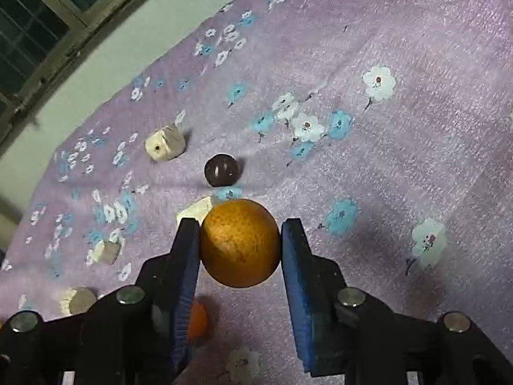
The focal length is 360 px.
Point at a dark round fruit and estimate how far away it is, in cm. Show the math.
Pixel: (222, 169)
Opposite edges: (204, 173), (239, 167)
Span in pixels = √((239 − 204)² + (173 − 167)²) = 36 px
Physical span ≈ 2.8 cm
Distance = focal length × physical span ÷ span in pixels = 360 × 2.8 ÷ 36 = 28.0 cm
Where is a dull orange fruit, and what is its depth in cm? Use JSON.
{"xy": [240, 245], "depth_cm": 10.9}
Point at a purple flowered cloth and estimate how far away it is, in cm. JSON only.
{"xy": [474, 164], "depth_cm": 14.3}
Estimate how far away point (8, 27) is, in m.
1.466
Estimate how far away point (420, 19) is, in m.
0.205
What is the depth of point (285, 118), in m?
0.267
